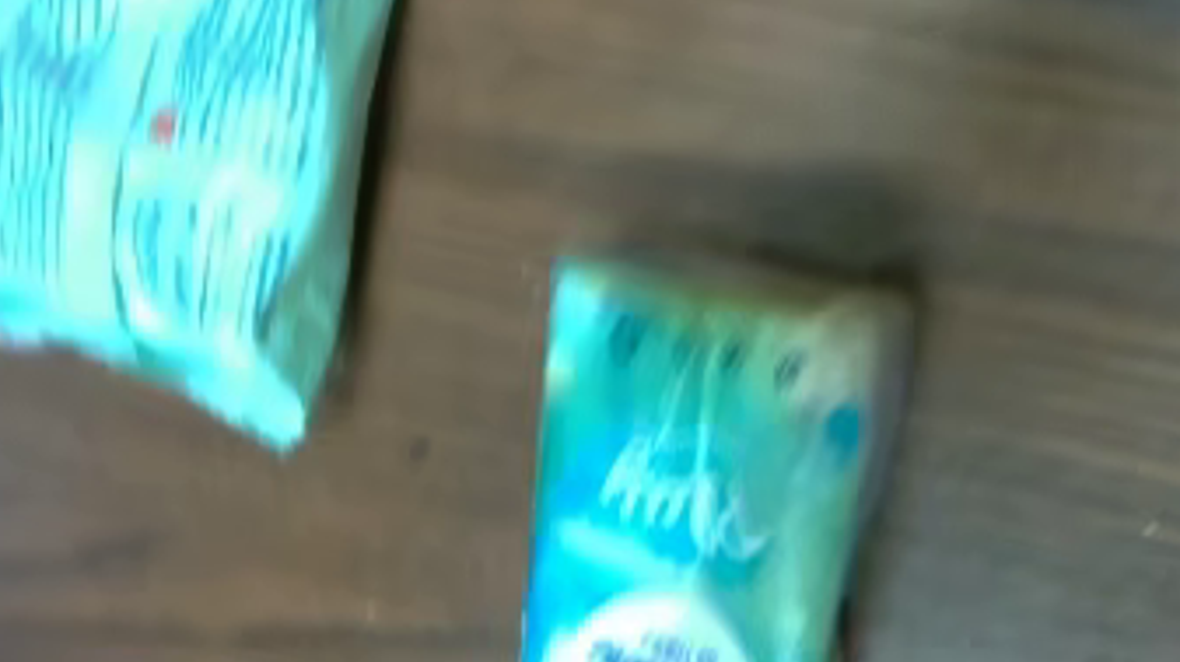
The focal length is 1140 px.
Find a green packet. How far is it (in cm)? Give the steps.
Position in the image: (719, 366)
Endpoints: (540, 489), (854, 542)
Size in the image = sqrt((854 - 540)^2 + (542 - 489)^2) = 318 px
Actual size: about 4.1 cm
Depth = focal length * actual size / size in the image = 1140 * 4.1 / 318 = 14.7 cm
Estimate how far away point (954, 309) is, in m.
0.176
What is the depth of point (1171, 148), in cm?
16.2
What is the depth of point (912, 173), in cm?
17.2
